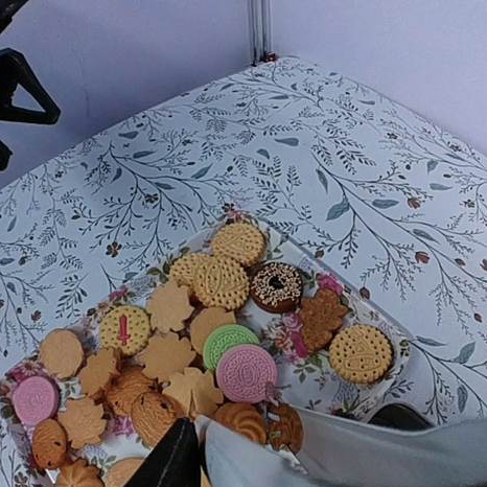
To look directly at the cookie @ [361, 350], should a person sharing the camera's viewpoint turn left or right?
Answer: Right.
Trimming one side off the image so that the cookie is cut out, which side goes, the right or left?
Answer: Right.
